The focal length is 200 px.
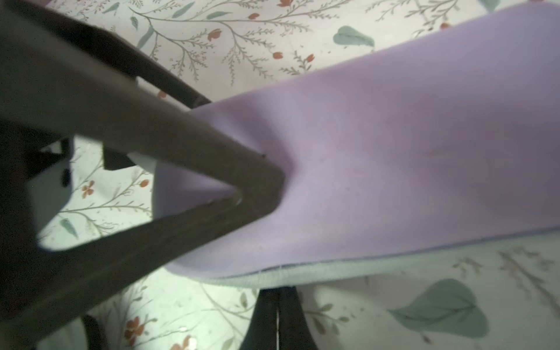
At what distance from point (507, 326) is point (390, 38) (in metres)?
0.155

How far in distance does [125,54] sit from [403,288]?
164 mm

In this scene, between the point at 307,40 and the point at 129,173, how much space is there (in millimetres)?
174

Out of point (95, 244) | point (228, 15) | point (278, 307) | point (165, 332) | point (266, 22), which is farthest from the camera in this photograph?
point (228, 15)

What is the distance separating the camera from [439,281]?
0.081 meters

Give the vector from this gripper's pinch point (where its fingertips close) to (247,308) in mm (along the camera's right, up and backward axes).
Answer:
(-16, -14, -4)

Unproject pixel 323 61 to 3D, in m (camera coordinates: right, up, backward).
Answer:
(0.034, 0.076, -0.145)

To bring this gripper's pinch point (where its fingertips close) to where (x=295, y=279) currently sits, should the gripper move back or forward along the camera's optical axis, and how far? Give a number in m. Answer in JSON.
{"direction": "back", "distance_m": 0.020}

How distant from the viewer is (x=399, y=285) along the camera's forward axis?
0.275 ft

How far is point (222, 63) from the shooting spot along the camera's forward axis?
6.90 inches

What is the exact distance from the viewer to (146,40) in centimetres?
22.6

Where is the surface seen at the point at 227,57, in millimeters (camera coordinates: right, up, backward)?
(-45, 95, -176)

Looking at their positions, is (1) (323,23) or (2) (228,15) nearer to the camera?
(1) (323,23)

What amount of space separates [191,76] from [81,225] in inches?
5.66

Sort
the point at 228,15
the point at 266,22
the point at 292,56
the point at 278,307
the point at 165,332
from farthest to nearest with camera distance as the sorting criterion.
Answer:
the point at 228,15 → the point at 266,22 → the point at 292,56 → the point at 165,332 → the point at 278,307

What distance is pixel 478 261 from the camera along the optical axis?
80 millimetres

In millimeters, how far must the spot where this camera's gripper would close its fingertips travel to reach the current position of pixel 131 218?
116

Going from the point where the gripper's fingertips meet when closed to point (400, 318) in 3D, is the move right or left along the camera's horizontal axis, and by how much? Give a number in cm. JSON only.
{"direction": "right", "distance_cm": 5.0}

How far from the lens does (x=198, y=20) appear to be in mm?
211

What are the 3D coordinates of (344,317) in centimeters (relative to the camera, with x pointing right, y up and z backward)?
(3.0, -6.0, -8.6)

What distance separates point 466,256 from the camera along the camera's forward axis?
0.080m

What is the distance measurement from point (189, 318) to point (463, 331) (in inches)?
4.87

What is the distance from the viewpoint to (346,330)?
8.5 centimetres

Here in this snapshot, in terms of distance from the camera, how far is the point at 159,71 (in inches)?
4.05

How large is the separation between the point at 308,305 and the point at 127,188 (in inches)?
5.96

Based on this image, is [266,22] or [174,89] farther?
[266,22]

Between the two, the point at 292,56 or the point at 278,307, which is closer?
the point at 278,307
